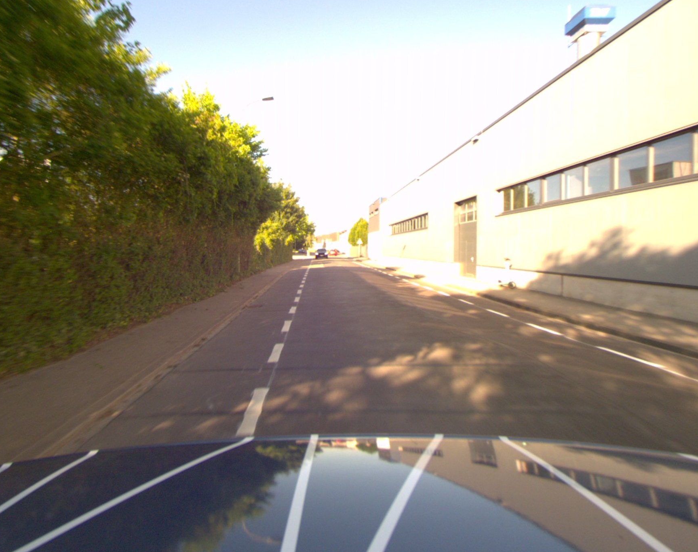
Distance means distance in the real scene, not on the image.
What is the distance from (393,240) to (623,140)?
29.4m

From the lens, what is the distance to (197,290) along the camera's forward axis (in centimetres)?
1114

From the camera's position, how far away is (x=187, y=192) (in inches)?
290

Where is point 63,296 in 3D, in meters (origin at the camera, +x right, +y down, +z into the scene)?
(-4.17, 0.30, 5.01)

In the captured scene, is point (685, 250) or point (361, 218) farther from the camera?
point (361, 218)

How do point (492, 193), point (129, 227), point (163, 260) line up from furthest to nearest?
1. point (492, 193)
2. point (163, 260)
3. point (129, 227)

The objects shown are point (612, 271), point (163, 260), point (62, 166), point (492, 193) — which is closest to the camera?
point (62, 166)

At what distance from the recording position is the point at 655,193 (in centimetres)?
930

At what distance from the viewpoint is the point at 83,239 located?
5.49 metres

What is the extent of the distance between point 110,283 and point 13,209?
235cm

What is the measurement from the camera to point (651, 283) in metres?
9.58

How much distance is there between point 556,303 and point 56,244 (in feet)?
40.1

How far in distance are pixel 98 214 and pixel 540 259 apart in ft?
44.9

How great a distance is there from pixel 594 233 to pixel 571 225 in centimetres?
103

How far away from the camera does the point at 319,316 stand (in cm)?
896

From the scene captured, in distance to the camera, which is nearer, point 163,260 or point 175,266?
point 163,260

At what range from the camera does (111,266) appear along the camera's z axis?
611 centimetres

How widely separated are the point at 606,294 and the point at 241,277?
14159 millimetres

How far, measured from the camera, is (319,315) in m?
9.15

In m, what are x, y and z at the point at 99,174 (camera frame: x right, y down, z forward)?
(-3.72, -1.51, 5.04)

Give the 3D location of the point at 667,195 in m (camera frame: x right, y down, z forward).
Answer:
(7.14, -1.86, 8.97)

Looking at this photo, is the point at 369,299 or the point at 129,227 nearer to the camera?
the point at 129,227

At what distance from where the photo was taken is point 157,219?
278 inches
